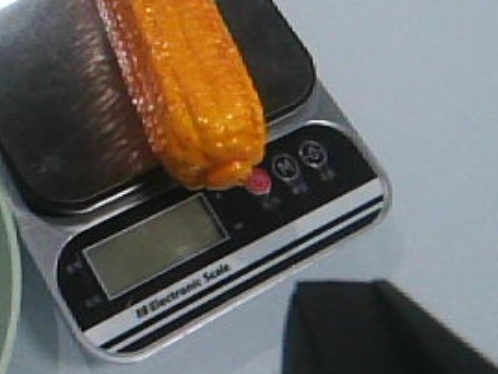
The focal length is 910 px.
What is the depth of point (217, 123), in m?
0.305
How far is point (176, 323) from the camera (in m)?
0.326
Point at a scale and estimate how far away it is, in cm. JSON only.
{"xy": [141, 258], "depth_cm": 33.4}
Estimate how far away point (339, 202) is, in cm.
36.2
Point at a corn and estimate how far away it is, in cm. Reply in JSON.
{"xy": [184, 67], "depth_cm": 31.2}
